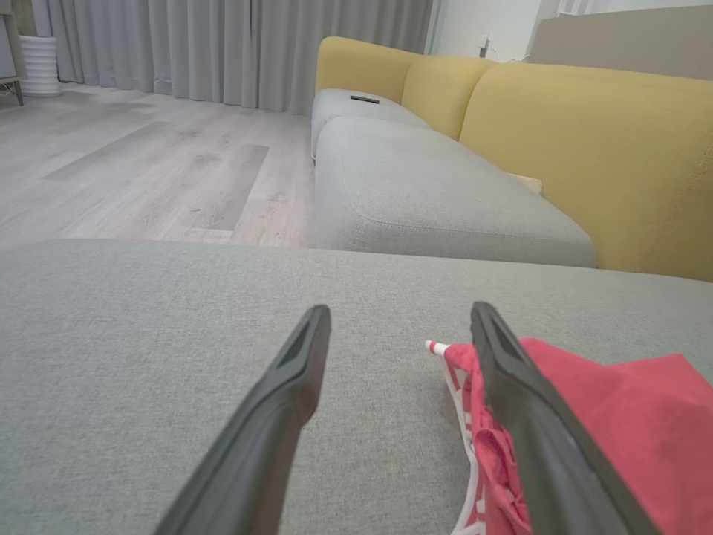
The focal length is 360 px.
> Estimate the true distance between the point at (652, 50) and the backrest at (628, 149).
57.9 centimetres
> So how far away from us is the point at (484, 119) in this picture?
139.4 centimetres
> Need the farther of the point at (562, 514) and the backrest at (628, 149) from the camera.
the backrest at (628, 149)
> Is the point at (252, 411) more than 11 centimetres from where the picture was taken?
no
> Camera-to-point at (652, 50) range?
98.8 centimetres
> What is the depth value of the point at (640, 41)?
103.2 centimetres
